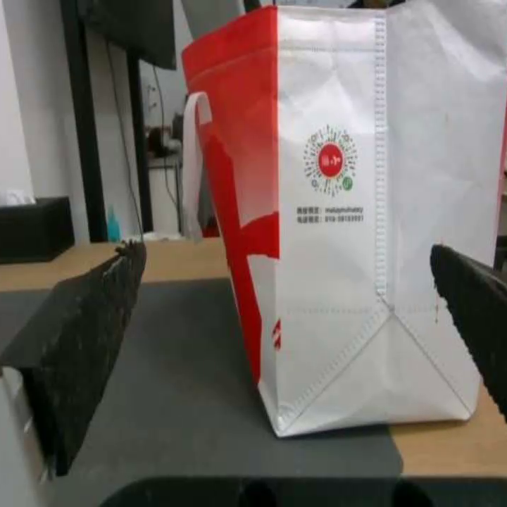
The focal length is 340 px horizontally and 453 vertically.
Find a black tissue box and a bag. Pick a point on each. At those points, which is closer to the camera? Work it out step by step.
Black tissue box: pixel (32, 233), depth ≈ 75.4 cm
Bag: pixel (351, 131), depth ≈ 29.5 cm
Comparison: 29.5 < 75.4
Closer to the camera: bag
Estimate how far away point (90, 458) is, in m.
0.317
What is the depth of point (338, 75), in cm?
29.3
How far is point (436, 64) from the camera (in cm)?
28.4
